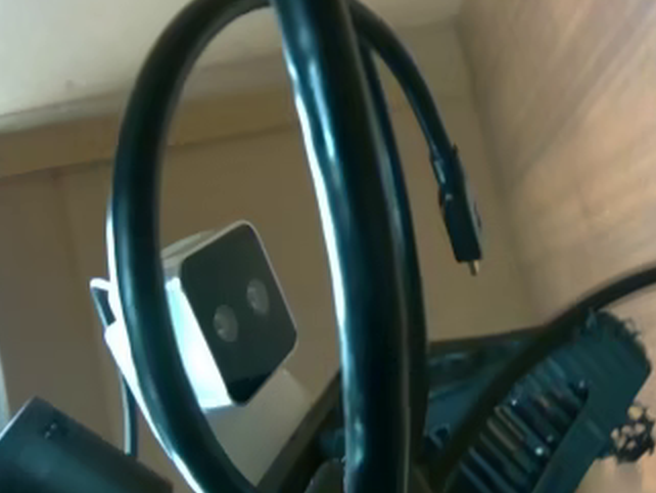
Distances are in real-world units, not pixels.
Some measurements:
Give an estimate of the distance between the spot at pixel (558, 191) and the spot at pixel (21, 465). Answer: ~0.638 m.
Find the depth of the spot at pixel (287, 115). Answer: ~0.966 m.
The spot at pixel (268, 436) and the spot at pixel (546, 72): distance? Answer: ~0.606 m.
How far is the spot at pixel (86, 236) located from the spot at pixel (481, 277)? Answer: ~0.565 m.
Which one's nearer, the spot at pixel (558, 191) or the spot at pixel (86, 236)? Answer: The spot at pixel (558, 191).
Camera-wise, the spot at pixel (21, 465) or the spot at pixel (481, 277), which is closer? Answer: The spot at pixel (21, 465).
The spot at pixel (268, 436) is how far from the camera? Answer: ~0.186 m.
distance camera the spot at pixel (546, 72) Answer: ~0.686 m.
